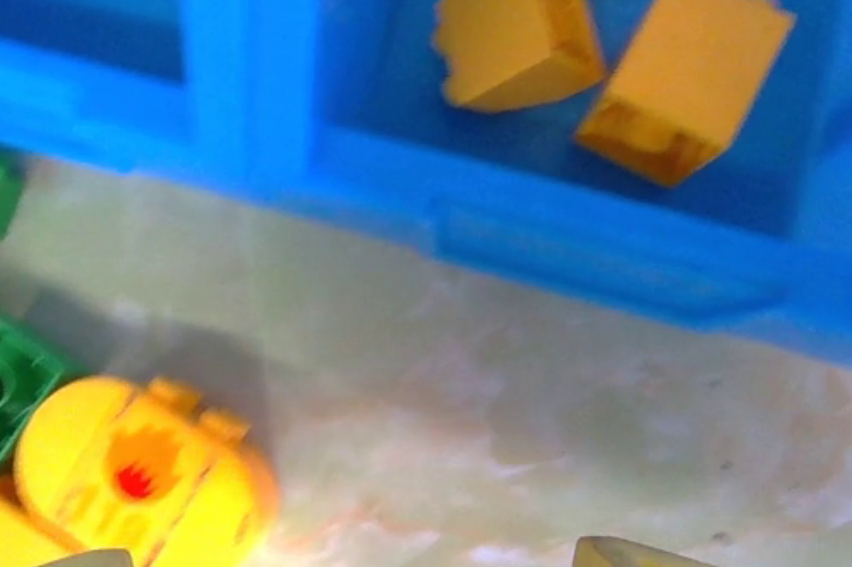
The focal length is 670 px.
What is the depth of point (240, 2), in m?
0.115
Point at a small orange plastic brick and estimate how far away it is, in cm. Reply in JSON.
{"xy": [672, 108], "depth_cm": 16.1}
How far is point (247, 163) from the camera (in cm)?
14.3
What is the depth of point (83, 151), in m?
0.171
